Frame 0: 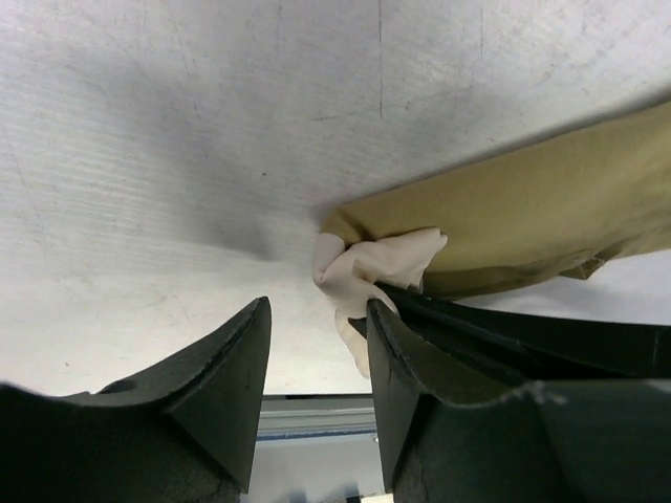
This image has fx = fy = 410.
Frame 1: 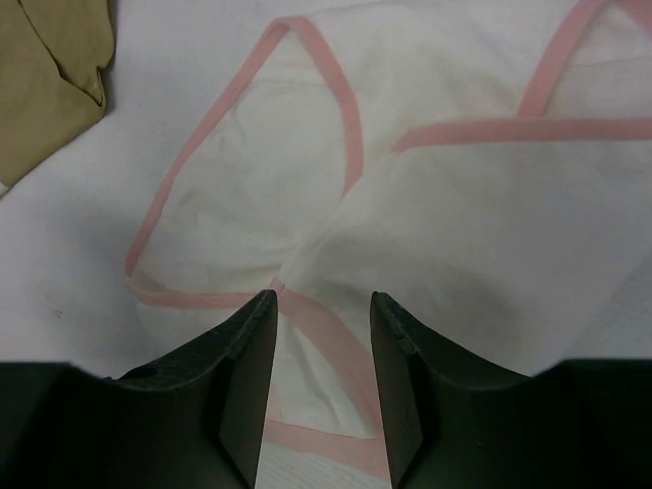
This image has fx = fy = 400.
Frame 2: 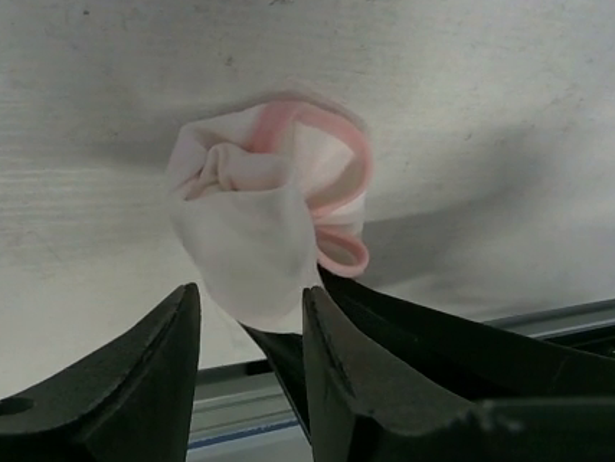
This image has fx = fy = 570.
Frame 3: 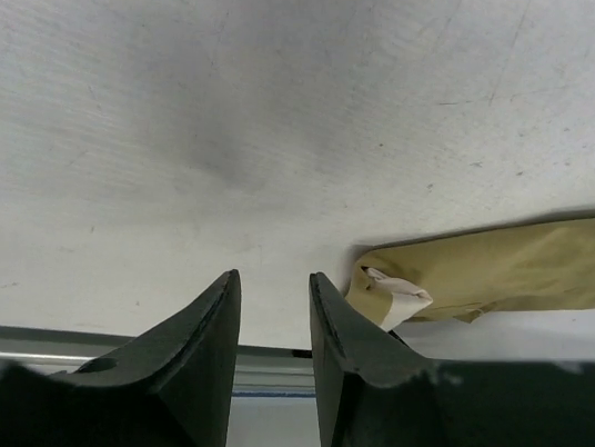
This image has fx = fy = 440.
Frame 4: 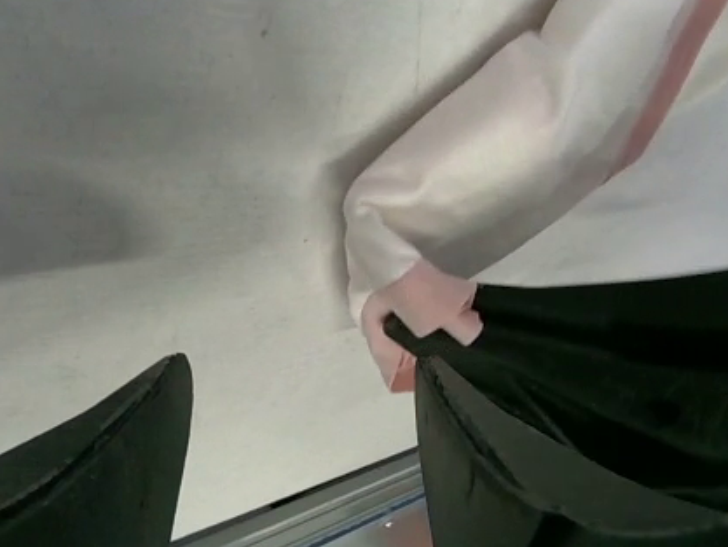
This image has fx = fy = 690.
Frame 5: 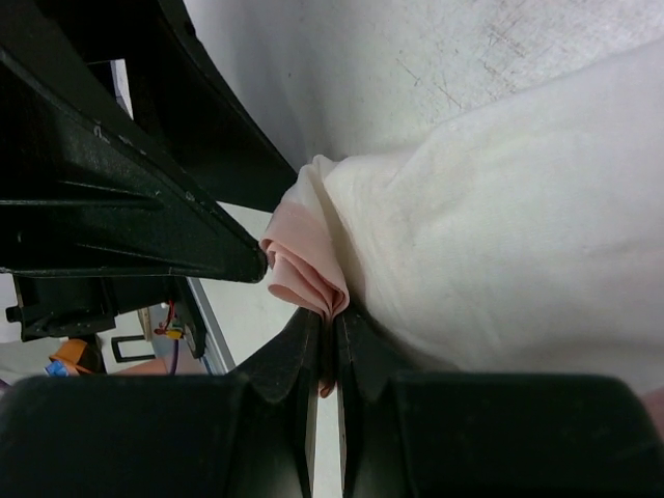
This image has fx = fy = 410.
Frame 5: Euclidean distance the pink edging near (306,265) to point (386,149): 0.042 m
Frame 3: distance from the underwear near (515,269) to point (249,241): 0.142 m
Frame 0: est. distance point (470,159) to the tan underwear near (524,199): 0.028 m
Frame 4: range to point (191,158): 0.149 m
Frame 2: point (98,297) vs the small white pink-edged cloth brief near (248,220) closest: the small white pink-edged cloth brief near (248,220)
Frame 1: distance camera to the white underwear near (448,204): 0.167 m
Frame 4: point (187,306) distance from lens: 0.187 m
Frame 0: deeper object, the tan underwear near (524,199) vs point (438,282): point (438,282)
